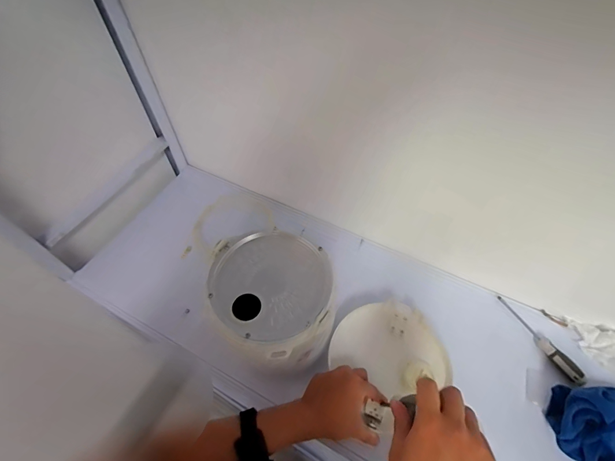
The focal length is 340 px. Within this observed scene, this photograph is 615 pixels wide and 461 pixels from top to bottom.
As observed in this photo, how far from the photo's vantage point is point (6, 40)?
433 millimetres

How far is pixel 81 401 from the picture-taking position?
2.375 ft

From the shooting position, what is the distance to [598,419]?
48.8 cm

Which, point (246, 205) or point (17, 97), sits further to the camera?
point (246, 205)

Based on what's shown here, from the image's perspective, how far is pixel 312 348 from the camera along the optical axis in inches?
20.59

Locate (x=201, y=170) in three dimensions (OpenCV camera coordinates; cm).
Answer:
(-30.0, -17.1, 95.6)

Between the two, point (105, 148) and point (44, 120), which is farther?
point (105, 148)

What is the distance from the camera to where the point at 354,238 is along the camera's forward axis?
2.628 feet

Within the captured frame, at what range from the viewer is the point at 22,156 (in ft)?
2.080

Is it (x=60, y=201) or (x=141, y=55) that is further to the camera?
(x=60, y=201)

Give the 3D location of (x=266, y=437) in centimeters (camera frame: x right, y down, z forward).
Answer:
(-5.5, 27.4, 44.8)

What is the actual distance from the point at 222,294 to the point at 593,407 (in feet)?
1.856

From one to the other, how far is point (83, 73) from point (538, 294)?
3.247ft

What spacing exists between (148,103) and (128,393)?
669mm

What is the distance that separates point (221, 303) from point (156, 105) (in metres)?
0.542

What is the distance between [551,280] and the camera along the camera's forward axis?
2.226 ft

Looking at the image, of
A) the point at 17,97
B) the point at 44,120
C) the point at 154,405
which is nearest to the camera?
the point at 17,97

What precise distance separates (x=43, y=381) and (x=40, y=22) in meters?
0.673

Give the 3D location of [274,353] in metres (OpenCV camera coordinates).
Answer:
(-0.045, 0.169, 0.465)

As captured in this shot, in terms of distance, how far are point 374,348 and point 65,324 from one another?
2.194ft

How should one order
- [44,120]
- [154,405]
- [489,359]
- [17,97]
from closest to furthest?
1. [17,97]
2. [44,120]
3. [489,359]
4. [154,405]

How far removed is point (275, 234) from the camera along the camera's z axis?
22.09 inches

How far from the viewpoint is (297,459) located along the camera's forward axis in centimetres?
130.7
